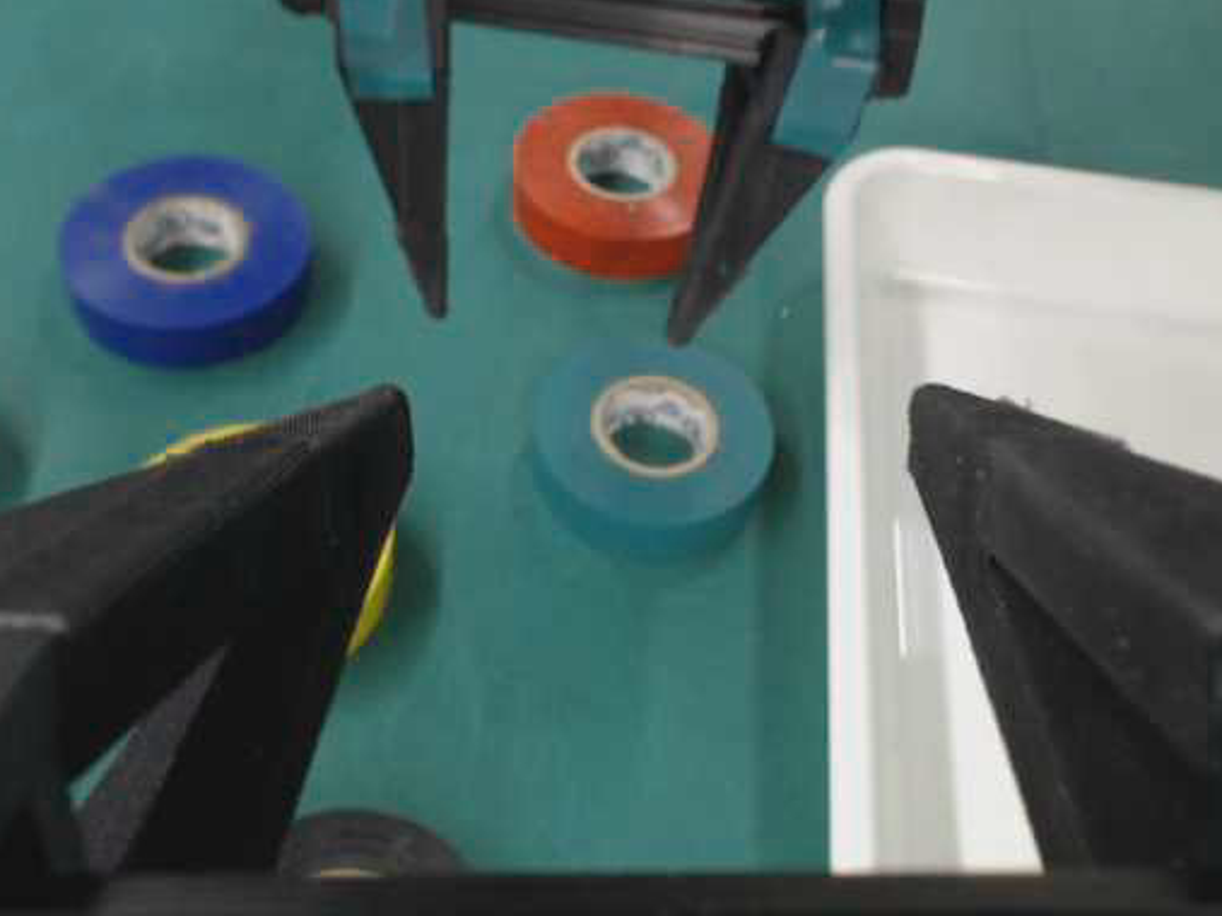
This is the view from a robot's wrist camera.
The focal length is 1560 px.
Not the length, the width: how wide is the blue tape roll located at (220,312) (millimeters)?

68 mm.

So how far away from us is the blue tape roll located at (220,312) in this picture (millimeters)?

443 mm.

